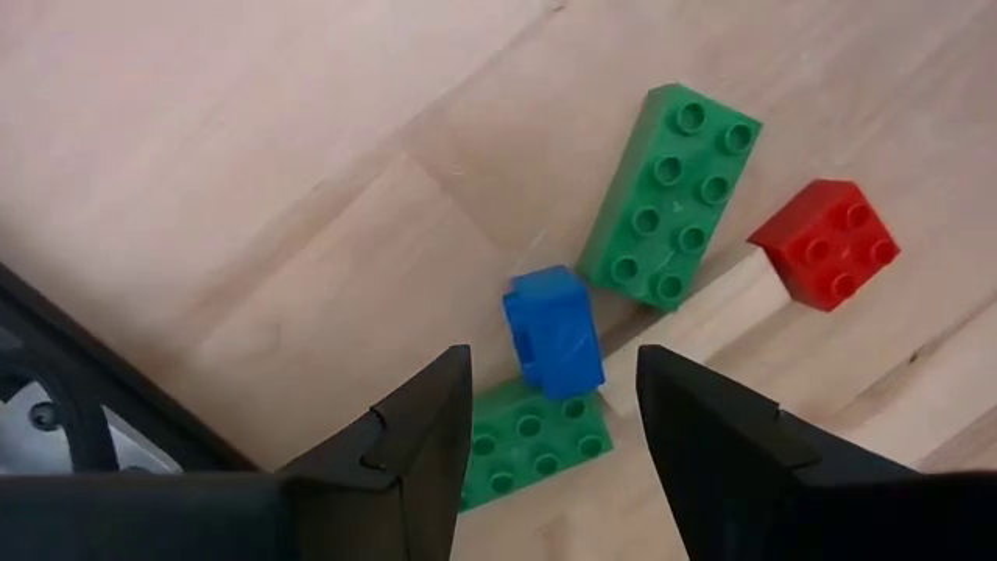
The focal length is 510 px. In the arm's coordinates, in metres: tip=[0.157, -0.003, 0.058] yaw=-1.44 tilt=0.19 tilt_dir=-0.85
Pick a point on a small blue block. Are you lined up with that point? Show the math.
Small blue block: at (555, 331)
Spot straight below the gripper: (516, 317)
Gap right in the picture ~ 0.012 m
Gap up in the picture ~ -0.005 m
Picture right, in the arm's axes = (cos(yaw), sin(yaw)) = (cos(-1.44), sin(-1.44)) = (0.130, -0.991)
Picture up, in the arm's axes = (-sin(yaw), cos(yaw)) = (0.991, 0.130)
Move = gap right * picture right + gap up * picture up = 0.012 * (0.130, -0.991) + (-0.005) * (0.991, 0.130) = (-0.003, -0.013) m
Goal = tip + move = (0.157, -0.003) + (-0.003, -0.013) = (0.154, -0.016) m
Length of the move = sqrt((-0.003)**2 + (-0.013)**2) = 0.013 m
Lined up (within 0.02 m)? 0.013 < 0.02, so yes
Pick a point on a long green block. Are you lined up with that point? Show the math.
Long green block: at (672, 197)
Spot straight below the gripper: (516, 317)
Gap right in the picture ~ 0.050 m
Gap up in the picture ~ 0.033 m
Picture right, in the arm's axes = (cos(yaw), sin(yaw)) = (cos(-1.44), sin(-1.44)) = (0.130, -0.991)
Picture up, in the arm's axes = (-sin(yaw), cos(yaw)) = (0.991, 0.130)
Move = gap right * picture right + gap up * picture up = 0.050 * (0.130, -0.991) + 0.033 * (0.991, 0.130) = (0.039, -0.045) m
Goal = tip + move = (0.157, -0.003) + (0.039, -0.045) = (0.196, -0.048) m
Length of the move = sqrt(0.039**2 + (-0.045)**2) = 0.060 m
Lined up (within 0.02 m)? 0.060 >= 0.02, so no
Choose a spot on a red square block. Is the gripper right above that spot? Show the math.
Red square block: at (824, 242)
Spot straight below the gripper: (516, 317)
Gap right in the picture ~ 0.102 m
Gap up in the picture ~ 0.018 m
Picture right, in the arm's axes = (cos(yaw), sin(yaw)) = (cos(-1.44), sin(-1.44)) = (0.130, -0.991)
Picture up, in the arm's axes = (-sin(yaw), cos(yaw)) = (0.991, 0.130)
Move = gap right * picture right + gap up * picture up = 0.102 * (0.130, -0.991) + 0.018 * (0.991, 0.130) = (0.031, -0.099) m
Goal = tip + move = (0.157, -0.003) + (0.031, -0.099) = (0.188, -0.102) m
Length of the move = sqrt(0.031**2 + (-0.099)**2) = 0.104 m
Lined up (within 0.02 m)? 0.104 >= 0.02, so no
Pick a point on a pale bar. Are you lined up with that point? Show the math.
Pale bar: at (709, 312)
Spot straight below the gripper: (516, 317)
Gap right in the picture ~ 0.069 m
Gap up in the picture ~ -0.006 m
Picture right, in the arm's axes = (cos(yaw), sin(yaw)) = (cos(-1.44), sin(-1.44)) = (0.130, -0.991)
Picture up, in the arm's axes = (-sin(yaw), cos(yaw)) = (0.991, 0.130)
Move = gap right * picture right + gap up * picture up = 0.069 * (0.130, -0.991) + (-0.006) * (0.991, 0.130) = (0.003, -0.069) m
Goal = tip + move = (0.157, -0.003) + (0.003, -0.069) = (0.160, -0.072) m
Length of the move = sqrt(0.003**2 + (-0.069)**2) = 0.069 m
Lined up (within 0.02 m)? 0.069 >= 0.02, so no
